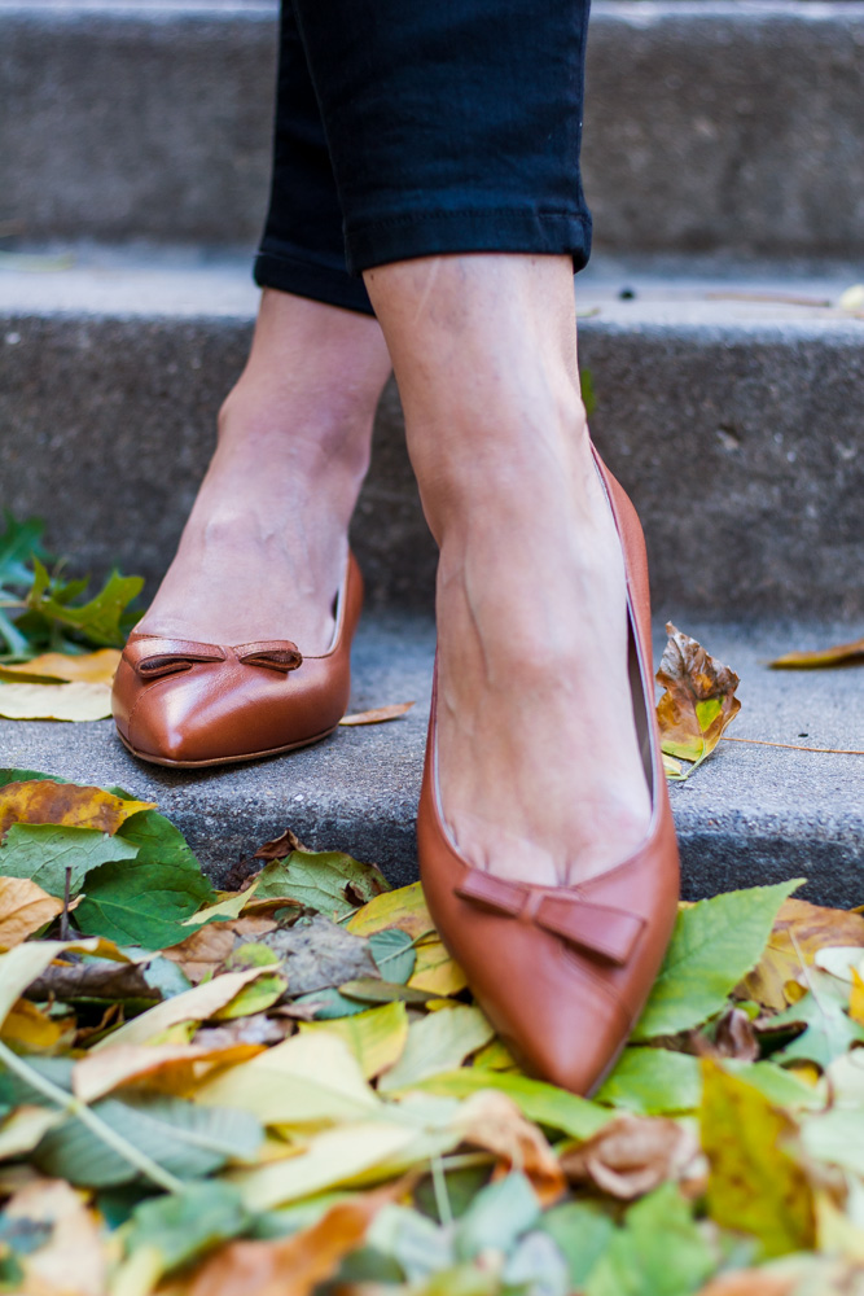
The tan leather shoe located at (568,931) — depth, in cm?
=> 45.5 centimetres.
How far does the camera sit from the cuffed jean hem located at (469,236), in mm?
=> 512 millimetres.
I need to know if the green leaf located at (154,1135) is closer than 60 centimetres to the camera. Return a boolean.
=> True
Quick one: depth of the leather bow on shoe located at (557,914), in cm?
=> 46.0 centimetres.
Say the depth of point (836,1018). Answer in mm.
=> 475 millimetres.
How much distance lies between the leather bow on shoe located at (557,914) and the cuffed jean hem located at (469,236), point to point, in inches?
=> 9.7 inches.
